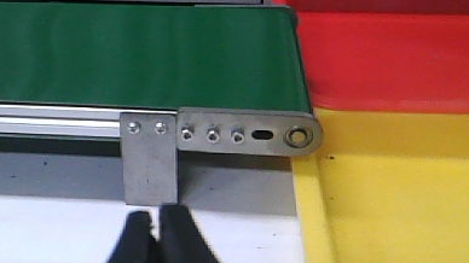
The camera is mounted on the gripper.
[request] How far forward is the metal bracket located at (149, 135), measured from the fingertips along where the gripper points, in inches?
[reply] 8.5
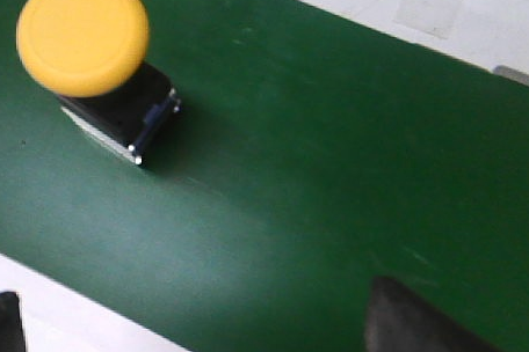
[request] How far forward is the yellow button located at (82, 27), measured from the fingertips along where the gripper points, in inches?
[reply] 2.4
